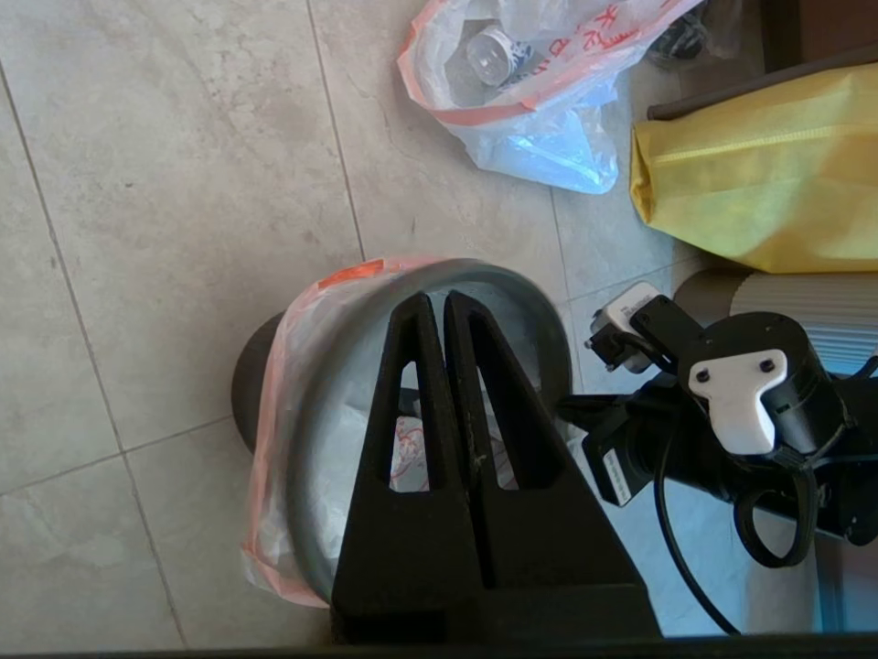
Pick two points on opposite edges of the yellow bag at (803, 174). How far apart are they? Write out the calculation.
True size ≈ 24.8 cm
Endpoints: (801, 77), (806, 272)
Apparent size = sqrt((806 - 801)^2 + (272 - 77)^2) = 195 px
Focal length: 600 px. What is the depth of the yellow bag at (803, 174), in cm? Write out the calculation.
Distance = focal length * true size / apparent size = 600 * 24.8 / 195 = 76.3 cm
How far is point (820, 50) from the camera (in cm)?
84.7
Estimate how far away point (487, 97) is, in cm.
70.2
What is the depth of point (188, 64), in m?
0.603
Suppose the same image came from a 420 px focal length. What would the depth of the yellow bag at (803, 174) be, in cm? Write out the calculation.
Distance = focal length * true size / apparent size = 420 * 24.8 / 195 = 53.4 cm
